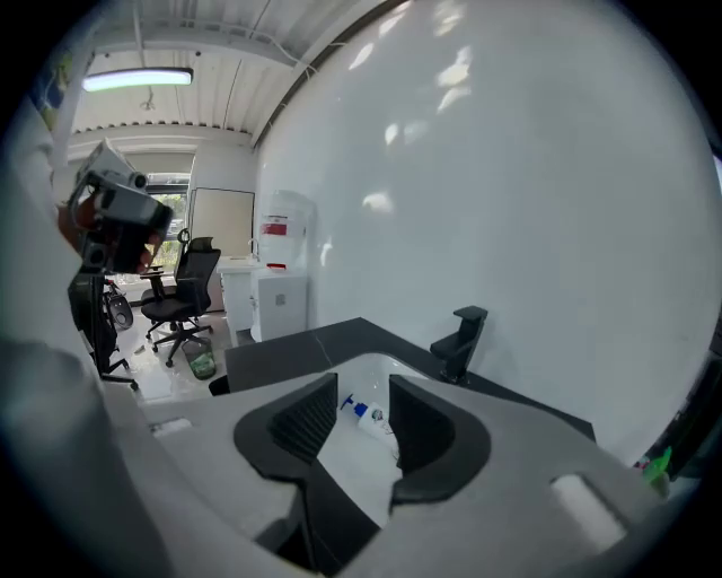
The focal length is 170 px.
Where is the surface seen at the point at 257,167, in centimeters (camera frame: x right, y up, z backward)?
(-170.1, 193.9, -216.0)

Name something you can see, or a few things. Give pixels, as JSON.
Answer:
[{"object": "clear bottle", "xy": [364, 412]}]

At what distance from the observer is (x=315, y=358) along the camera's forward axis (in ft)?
1.283

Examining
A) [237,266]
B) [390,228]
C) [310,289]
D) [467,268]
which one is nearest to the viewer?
[467,268]

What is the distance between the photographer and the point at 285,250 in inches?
34.15

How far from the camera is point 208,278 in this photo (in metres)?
1.285

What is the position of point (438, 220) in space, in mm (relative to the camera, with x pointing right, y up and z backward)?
(205, 183, -427)

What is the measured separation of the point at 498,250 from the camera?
329 millimetres

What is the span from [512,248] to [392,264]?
1.130 ft

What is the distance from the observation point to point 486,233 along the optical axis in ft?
1.124

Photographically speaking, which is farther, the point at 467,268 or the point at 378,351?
the point at 378,351

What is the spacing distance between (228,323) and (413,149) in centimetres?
175.4

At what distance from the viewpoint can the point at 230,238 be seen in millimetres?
2047

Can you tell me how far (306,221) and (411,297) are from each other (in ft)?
2.470

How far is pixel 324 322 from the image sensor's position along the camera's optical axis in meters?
0.887

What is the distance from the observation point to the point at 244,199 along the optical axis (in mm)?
2087

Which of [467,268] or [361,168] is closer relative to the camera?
[467,268]

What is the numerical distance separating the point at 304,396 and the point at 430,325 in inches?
18.06
